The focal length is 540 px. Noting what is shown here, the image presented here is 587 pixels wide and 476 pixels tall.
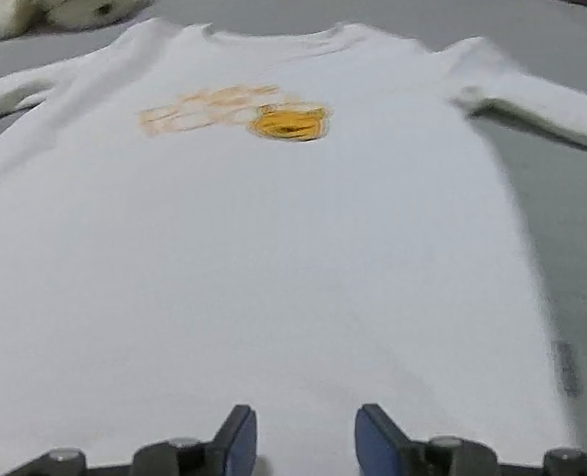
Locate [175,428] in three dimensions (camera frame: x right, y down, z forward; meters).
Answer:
(-0.041, 0.065, 0.176)

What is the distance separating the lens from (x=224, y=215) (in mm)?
276

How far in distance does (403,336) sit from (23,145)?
0.291 meters

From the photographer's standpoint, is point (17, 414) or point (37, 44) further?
point (37, 44)

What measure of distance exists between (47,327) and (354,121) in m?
0.241

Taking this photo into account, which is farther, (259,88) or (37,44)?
(37,44)

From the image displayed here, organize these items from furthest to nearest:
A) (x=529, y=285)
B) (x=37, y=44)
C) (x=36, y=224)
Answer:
(x=37, y=44) > (x=36, y=224) > (x=529, y=285)

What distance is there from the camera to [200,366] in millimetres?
198

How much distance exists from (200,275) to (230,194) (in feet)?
0.216

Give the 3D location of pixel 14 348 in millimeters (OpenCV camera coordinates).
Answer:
(-118, 44, 205)

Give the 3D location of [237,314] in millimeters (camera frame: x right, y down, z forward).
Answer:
(-23, 31, 220)

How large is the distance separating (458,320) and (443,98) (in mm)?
221

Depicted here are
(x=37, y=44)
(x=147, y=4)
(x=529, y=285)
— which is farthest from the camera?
(x=147, y=4)

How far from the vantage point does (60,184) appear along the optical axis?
307mm

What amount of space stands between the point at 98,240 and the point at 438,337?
170mm

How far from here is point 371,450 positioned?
113 mm

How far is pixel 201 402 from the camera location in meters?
0.185

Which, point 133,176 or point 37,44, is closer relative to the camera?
point 133,176

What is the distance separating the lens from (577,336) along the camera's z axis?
209mm

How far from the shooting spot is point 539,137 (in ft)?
1.179

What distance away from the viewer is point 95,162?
32.7 cm

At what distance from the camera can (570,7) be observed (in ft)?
2.490

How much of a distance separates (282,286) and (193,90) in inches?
9.45
